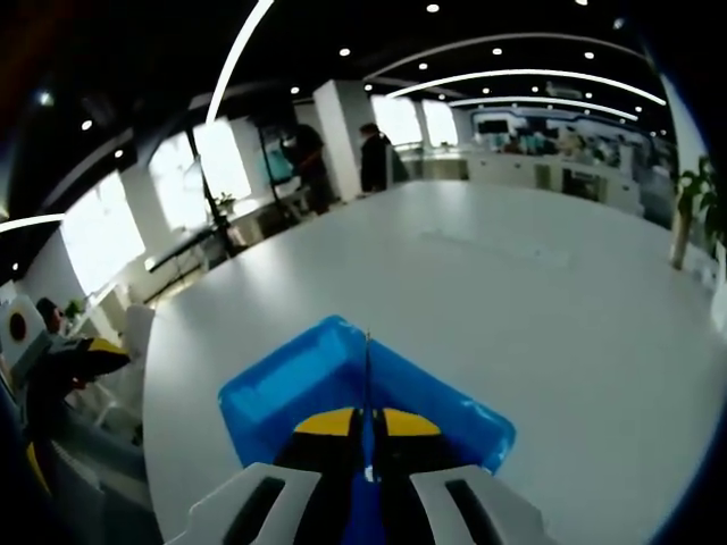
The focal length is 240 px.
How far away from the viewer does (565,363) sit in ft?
0.522

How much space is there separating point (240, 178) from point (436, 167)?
3.001 meters

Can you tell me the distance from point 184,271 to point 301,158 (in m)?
2.629

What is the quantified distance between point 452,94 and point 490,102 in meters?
0.954

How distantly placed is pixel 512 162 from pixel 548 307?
2.333 m

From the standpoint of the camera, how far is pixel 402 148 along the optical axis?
1509 mm

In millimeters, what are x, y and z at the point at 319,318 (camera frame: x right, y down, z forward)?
(-60, 36, 305)

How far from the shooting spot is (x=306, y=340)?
194 mm

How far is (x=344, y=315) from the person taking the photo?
30.0cm

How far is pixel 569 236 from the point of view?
34.4 cm

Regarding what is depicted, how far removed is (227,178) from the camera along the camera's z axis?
3.092 metres

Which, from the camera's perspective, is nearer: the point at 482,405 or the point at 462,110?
the point at 482,405

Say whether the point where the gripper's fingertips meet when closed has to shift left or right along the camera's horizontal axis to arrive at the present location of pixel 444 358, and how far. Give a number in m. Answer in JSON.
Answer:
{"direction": "right", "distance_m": 0.068}

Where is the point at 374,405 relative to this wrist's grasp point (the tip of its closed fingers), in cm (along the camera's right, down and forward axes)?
(0.2, 3.1, 5.3)

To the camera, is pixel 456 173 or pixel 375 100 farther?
pixel 375 100

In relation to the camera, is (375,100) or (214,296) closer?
(214,296)

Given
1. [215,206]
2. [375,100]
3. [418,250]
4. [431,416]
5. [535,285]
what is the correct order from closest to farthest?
[431,416] < [535,285] < [418,250] < [215,206] < [375,100]

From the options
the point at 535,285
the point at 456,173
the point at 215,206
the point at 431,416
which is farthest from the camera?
the point at 456,173

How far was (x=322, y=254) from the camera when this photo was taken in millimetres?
488

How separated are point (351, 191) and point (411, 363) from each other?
3.926 metres

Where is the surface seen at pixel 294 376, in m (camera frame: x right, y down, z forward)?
(-0.062, 0.074, 0.193)

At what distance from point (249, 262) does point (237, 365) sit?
383 millimetres

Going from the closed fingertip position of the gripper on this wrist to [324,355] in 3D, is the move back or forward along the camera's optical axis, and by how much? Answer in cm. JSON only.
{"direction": "forward", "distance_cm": 8.2}

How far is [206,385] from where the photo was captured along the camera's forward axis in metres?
0.232

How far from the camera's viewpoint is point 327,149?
11.617ft

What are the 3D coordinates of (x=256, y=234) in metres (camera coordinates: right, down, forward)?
(-1.297, -0.663, 2.568)

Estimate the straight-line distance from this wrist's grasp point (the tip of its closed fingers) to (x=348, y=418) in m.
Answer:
0.038
